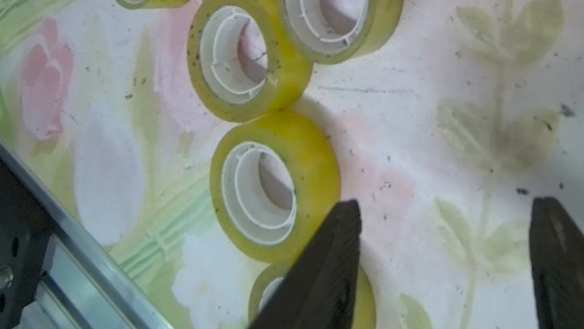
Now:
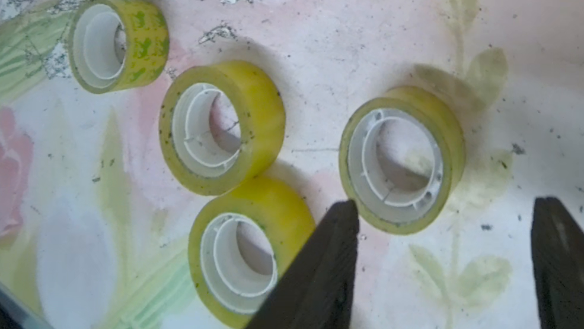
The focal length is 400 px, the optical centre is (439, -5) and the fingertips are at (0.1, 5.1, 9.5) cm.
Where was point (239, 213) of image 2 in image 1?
[262, 143]
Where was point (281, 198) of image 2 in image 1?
[305, 134]
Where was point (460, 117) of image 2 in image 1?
[503, 70]
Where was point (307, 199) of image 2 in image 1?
[331, 139]
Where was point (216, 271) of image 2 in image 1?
[236, 198]
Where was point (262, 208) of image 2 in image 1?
[285, 142]
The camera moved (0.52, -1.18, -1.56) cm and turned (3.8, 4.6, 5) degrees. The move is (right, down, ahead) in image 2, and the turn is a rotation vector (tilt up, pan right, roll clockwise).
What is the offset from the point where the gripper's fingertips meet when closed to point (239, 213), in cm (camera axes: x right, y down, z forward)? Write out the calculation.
In image 1: (262, 143)
Lens distortion: small, but non-square pixels can throw off triangulation
Depth: about 15.3 cm
Right of the camera: about -7.7 cm
Down from the camera: about 7.8 cm
Offset = (right, down, depth) - fingertips = (-7.7, 7.8, 15.3) - (0.1, 5.1, 9.5) = (-7.8, 2.7, 5.8) cm
Would closing now pinch that exact spot? no
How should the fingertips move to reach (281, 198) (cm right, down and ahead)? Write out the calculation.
In image 1: (305, 134)
Lens distortion: small, but non-square pixels can throw off triangulation
Depth: about 15.9 cm
Right of the camera: about -6.3 cm
Down from the camera: about 7.5 cm
Offset = (right, down, depth) - fingertips = (-6.3, 7.5, 15.9) - (0.1, 5.1, 9.5) = (-6.4, 2.4, 6.4) cm
Would closing now pinch that exact spot? no
